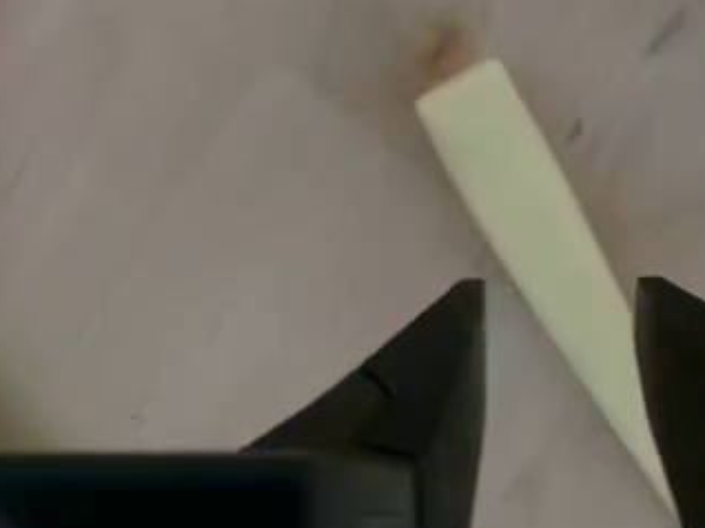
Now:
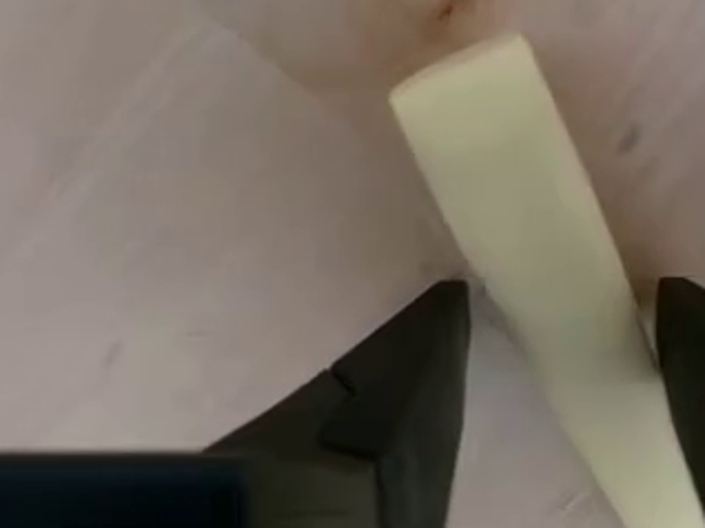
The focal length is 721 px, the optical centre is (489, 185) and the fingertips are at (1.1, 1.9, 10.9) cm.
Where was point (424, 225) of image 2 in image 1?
[439, 202]
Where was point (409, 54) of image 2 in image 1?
[419, 84]
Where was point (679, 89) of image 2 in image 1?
[605, 94]
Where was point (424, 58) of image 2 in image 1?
[431, 84]
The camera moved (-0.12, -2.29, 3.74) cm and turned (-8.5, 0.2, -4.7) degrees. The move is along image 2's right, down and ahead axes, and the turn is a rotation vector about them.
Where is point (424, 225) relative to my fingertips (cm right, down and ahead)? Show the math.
In image 1: (439, 202)
Lens distortion: small
With the camera's turn undone = (439, 202) rotated by (8.5, -0.2, 4.7) degrees = (439, 90)
Parallax in y = 90 - 225 = -135 px
Pixels from centre = 90 - 185 = -95 px
Depth = (focal length * move down - pixels from centre * move ahead) / parallax = (721 * (-2.29) - (-95) * 3.74) / (-135) = (-1651.09 - (-355.3)) / (-135) = -1295.79 / (-135) = 9.6 cm
Right of the camera = (x - centre x) * depth / focal length = (424 - 489) * 9.6 / 721 = -0.9 cm
Down from the camera = (y - centre y) * depth / focal length = (225 - 185) * 9.6 / 721 = 0.5 cm
From the fingertips = (right, down, depth) - fingertips = (-0.9, 0.5, 9.6) - (1.1, 1.9, 10.9) = (-2.0, -1.4, -1.3) cm
Would the fingertips close on that exact spot? maybe
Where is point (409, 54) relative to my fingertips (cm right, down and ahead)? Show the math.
In image 1: (419, 84)
Lens distortion: small
With the camera's turn undone = (419, 84) rotated by (8.5, -0.2, 4.7) degrees = (427, -34)
Parallax in y = -34 - 54 = -88 px
Pixels from centre = -34 - 185 = -219 px
Depth = (focal length * move down - pixels from centre * move ahead) / parallax = (721 * (-2.29) - (-219) * 3.74) / (-88) = (-1651.09 - (-819.06)) / (-88) = -832.03 / (-88) = 9.5 cm
Right of the camera = (x - centre x) * depth / focal length = (409 - 489) * 9.5 / 721 = -1.1 cm
Down from the camera = (y - centre y) * depth / focal length = (54 - 185) * 9.5 / 721 = -1.7 cm
From the fingertips = (right, down, depth) - fingertips = (-1.1, -1.7, 9.5) - (1.1, 1.9, 10.9) = (-2.2, -3.6, -1.4) cm
Would the fingertips close on that exact spot? no
